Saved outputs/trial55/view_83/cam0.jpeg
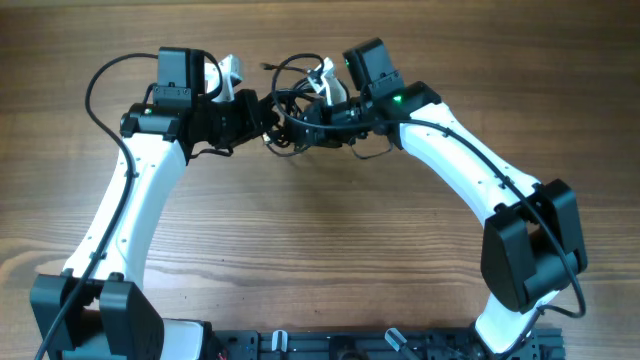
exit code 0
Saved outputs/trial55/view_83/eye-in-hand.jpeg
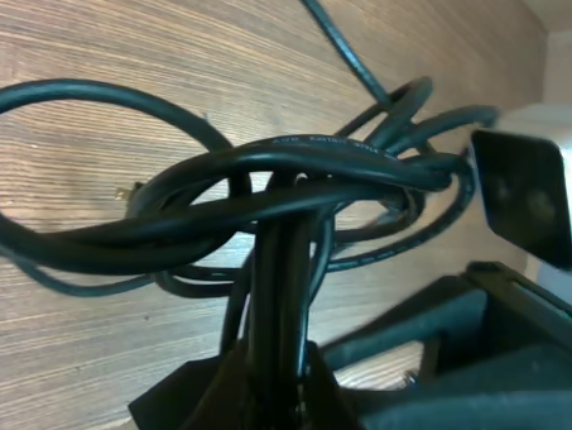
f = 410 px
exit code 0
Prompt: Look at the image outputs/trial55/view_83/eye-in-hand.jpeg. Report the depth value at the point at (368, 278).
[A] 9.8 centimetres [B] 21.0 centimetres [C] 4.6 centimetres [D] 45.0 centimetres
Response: [D]

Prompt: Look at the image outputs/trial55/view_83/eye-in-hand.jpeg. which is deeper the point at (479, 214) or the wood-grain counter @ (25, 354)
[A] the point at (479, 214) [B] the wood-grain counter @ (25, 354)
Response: [A]

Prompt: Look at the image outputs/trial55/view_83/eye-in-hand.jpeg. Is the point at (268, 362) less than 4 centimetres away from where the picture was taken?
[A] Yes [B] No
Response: [B]

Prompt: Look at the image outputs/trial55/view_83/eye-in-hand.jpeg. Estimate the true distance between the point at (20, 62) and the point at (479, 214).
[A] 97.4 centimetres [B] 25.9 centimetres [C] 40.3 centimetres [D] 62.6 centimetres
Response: [D]

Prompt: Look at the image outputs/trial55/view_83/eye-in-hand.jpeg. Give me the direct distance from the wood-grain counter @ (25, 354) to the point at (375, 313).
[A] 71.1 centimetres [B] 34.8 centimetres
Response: [B]

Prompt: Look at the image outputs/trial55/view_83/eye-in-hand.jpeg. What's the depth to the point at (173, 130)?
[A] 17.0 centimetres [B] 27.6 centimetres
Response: [B]

